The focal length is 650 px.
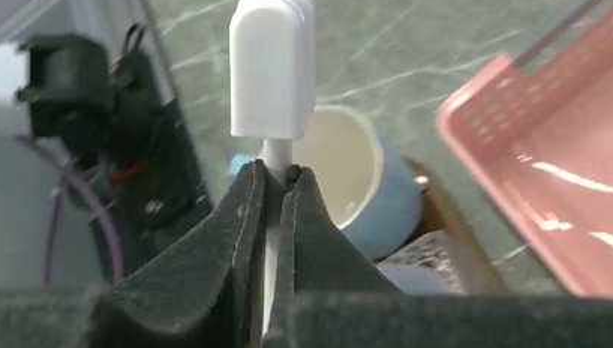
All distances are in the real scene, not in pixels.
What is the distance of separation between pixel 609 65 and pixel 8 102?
45.1cm

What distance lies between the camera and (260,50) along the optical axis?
0.114 m

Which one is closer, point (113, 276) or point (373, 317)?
point (373, 317)

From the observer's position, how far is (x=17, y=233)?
2.261ft

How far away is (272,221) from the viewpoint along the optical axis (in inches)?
4.77

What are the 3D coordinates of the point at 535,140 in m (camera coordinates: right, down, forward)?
(0.166, -0.025, 0.470)

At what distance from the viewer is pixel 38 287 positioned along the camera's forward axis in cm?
65.2

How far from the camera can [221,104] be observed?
620 millimetres

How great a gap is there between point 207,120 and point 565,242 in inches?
13.26

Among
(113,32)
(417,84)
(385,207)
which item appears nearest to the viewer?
(385,207)

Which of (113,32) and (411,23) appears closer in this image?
(411,23)

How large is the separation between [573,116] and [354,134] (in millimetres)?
173

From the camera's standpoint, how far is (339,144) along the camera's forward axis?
0.419m

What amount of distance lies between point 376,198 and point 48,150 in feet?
1.516

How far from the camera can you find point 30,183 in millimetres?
702

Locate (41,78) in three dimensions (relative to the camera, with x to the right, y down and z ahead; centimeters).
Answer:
(-21.2, -7.6, 51.4)

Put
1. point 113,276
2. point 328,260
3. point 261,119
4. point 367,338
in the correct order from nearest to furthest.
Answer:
point 367,338 < point 328,260 < point 261,119 < point 113,276

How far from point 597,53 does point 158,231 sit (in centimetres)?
39.6

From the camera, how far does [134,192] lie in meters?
0.623

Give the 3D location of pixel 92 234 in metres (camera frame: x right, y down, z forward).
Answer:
(-0.208, 0.058, 0.639)

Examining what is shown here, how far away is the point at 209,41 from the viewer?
25.65 inches

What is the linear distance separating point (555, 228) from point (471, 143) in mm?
80
